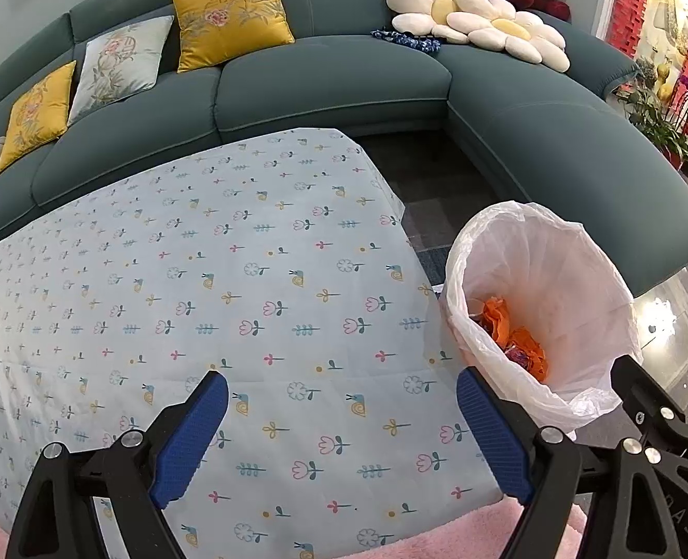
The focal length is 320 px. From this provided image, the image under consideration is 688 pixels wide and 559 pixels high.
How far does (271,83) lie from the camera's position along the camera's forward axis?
0.746 m

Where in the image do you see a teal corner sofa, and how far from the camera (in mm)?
(328, 79), 758 mm

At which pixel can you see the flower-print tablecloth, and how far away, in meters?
[214, 277], 0.323 meters

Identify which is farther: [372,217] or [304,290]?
[372,217]

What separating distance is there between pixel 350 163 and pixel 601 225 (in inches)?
18.71

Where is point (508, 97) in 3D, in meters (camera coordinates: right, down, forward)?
(0.437, -0.481, 0.663)

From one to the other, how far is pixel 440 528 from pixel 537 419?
0.375ft

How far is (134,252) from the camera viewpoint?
0.350 meters

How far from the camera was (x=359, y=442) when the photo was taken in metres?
0.231

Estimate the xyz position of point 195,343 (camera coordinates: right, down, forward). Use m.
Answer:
(-0.143, 0.062, 0.281)

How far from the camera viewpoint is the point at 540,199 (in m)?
0.562

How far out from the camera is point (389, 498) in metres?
0.204

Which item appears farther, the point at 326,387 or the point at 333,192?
the point at 333,192

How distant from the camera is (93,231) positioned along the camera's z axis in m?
0.380

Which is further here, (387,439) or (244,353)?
(244,353)

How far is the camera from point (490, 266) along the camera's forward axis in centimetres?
39.5

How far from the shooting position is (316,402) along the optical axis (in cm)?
25.1

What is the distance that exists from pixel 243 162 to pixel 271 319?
271 millimetres

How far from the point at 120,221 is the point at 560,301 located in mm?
655
